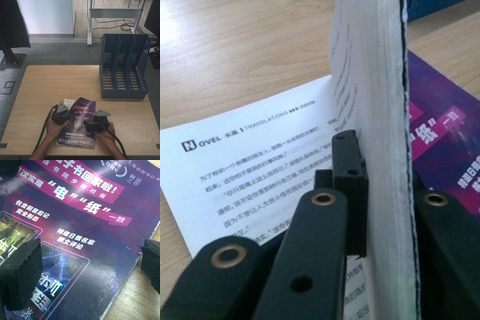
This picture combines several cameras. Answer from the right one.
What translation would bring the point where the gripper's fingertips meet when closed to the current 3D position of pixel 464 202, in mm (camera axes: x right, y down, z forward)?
(56, 25, 28)

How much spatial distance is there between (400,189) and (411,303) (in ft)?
0.085

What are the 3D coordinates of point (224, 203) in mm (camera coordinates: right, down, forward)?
(-46, 21, 144)

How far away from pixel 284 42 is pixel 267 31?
0.81 inches

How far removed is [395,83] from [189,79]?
0.568 feet

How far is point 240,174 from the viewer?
0.505 ft

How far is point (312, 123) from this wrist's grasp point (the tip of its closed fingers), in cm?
7.3

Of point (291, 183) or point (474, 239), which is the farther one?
point (291, 183)

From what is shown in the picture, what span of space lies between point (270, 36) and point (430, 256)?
0.216 m

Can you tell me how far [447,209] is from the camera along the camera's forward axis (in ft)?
0.231

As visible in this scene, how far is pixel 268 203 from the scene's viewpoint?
0.475 ft

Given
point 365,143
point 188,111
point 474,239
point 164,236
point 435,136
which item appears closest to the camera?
point 474,239

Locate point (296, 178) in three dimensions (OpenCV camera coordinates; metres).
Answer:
(-0.012, 0.009, 0.153)

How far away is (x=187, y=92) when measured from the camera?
19.2 cm

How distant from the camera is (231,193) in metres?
0.147

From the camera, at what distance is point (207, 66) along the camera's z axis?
0.683ft

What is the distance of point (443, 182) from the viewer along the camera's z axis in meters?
0.142

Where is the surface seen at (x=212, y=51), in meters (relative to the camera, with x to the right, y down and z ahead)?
(-0.078, -0.080, 0.219)

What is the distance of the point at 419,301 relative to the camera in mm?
65

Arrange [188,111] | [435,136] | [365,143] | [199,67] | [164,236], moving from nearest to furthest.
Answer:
1. [365,143]
2. [164,236]
3. [435,136]
4. [188,111]
5. [199,67]

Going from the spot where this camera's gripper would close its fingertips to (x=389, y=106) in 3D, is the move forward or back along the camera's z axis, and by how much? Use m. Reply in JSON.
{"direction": "back", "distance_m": 0.041}

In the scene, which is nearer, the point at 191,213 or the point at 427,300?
the point at 427,300

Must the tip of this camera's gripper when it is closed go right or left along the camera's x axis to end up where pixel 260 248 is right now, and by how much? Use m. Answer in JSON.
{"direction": "left", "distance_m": 0.027}

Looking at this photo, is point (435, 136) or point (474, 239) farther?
point (435, 136)

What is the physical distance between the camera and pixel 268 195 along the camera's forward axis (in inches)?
5.80

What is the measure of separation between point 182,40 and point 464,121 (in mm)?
210
